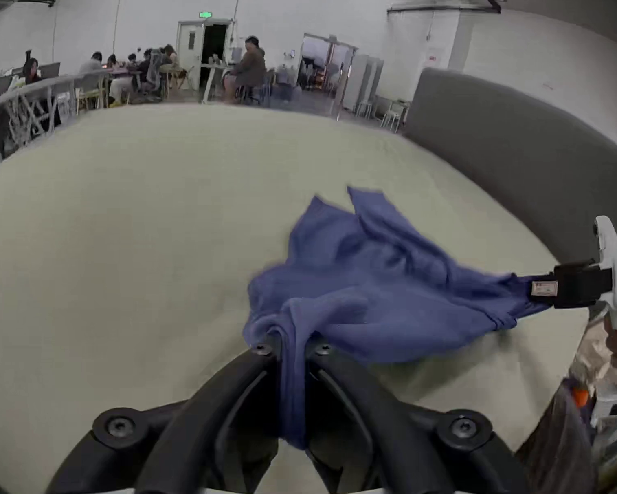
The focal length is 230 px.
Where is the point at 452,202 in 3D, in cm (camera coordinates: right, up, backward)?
(42.1, 12.1, -58.9)

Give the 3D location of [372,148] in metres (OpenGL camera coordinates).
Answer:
(0.256, 0.382, -0.835)

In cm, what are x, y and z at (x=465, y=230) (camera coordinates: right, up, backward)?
(37.3, 3.4, -47.2)

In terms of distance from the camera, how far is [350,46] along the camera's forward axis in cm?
521.6

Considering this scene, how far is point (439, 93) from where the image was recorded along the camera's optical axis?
0.989m

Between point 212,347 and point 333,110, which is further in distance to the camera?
point 333,110

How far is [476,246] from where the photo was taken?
1.400 feet

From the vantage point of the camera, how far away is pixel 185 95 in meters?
3.953

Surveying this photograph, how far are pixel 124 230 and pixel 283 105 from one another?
535.4 cm

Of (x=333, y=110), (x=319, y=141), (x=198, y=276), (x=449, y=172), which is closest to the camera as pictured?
(x=198, y=276)

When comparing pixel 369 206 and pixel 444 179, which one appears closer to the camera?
pixel 369 206

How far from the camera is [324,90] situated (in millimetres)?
6370

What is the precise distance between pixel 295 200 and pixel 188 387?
12.66 inches

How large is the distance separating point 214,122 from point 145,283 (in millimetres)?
732

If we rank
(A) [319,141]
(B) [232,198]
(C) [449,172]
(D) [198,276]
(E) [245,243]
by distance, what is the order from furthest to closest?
(C) [449,172] → (A) [319,141] → (B) [232,198] → (E) [245,243] → (D) [198,276]

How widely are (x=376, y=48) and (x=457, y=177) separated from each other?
7574 millimetres

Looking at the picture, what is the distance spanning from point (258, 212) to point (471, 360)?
1.170ft

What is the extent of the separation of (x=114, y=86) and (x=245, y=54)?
245.3 cm

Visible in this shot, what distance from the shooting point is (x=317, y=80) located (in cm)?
607.8

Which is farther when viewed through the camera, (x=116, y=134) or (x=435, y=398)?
(x=116, y=134)

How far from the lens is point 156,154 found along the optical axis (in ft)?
1.410

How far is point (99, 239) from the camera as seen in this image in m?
0.219

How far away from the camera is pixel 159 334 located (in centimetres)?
16.8
